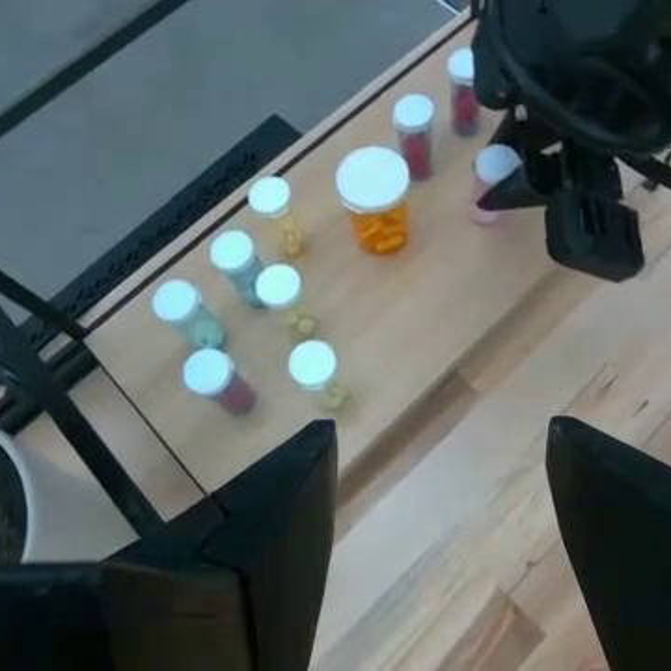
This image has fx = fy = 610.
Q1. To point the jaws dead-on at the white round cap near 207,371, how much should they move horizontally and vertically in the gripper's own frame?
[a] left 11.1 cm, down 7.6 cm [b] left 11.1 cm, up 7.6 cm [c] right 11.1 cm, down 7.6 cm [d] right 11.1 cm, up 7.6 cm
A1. a

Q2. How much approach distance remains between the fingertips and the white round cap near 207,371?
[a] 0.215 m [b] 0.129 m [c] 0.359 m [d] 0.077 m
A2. a

